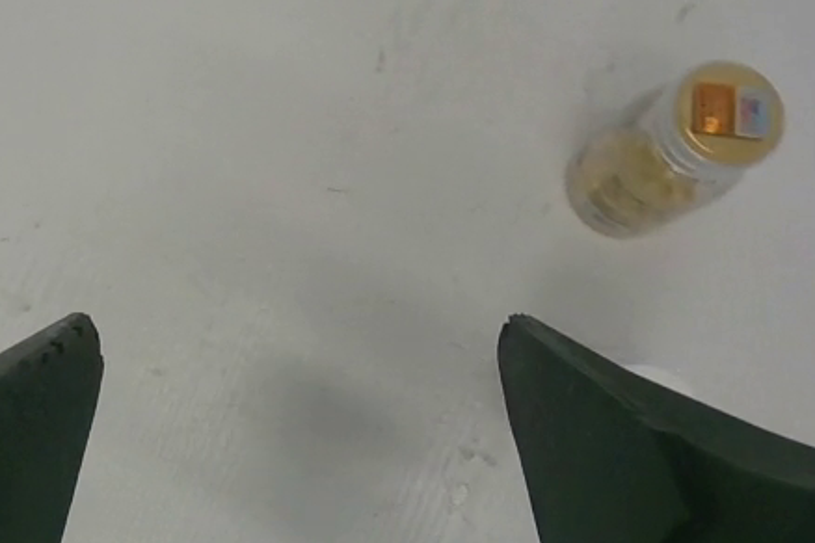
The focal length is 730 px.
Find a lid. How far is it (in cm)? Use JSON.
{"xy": [728, 112], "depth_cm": 24.4}
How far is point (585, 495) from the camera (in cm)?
10.5
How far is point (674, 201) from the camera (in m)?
0.27
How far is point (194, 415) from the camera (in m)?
0.33
